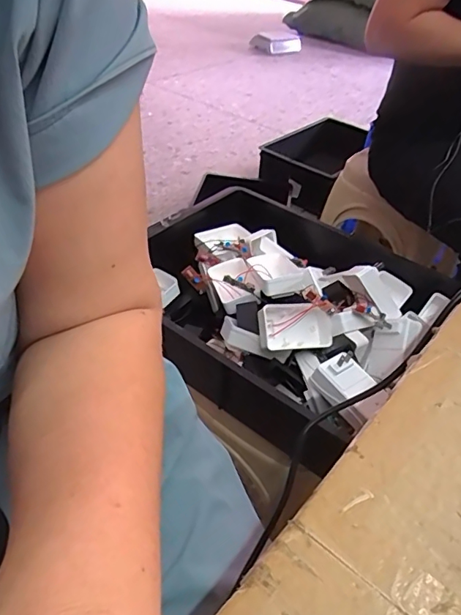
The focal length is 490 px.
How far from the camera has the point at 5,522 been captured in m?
0.29

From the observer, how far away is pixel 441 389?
0.837 ft

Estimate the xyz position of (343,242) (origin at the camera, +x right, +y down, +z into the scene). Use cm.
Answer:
(18.8, -10.8, 81.1)

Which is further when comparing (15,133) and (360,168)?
(360,168)

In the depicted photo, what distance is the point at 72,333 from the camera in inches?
9.38

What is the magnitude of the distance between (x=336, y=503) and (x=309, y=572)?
0.03 metres

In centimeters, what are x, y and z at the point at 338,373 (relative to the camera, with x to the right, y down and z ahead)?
(12.4, 7.6, 55.8)

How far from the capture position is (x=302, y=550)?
0.19m

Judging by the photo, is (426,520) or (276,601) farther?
(426,520)

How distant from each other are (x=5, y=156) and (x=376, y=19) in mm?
844

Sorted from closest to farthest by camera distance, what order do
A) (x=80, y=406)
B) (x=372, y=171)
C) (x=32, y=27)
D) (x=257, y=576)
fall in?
(x=32, y=27)
(x=257, y=576)
(x=80, y=406)
(x=372, y=171)

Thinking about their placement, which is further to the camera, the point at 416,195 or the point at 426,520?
the point at 416,195

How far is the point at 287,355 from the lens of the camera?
2.018ft

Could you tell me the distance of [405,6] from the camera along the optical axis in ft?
2.57

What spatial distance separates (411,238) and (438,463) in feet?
3.02

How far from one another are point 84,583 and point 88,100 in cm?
16.7

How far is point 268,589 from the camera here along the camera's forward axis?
17.8cm

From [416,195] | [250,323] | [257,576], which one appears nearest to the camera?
[257,576]

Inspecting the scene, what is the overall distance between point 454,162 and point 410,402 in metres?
0.75

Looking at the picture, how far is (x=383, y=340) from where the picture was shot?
0.63m

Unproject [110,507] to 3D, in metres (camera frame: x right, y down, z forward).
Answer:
(-0.041, 0.068, 0.166)

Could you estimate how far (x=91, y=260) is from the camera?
22.3cm

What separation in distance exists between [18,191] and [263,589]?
0.560ft
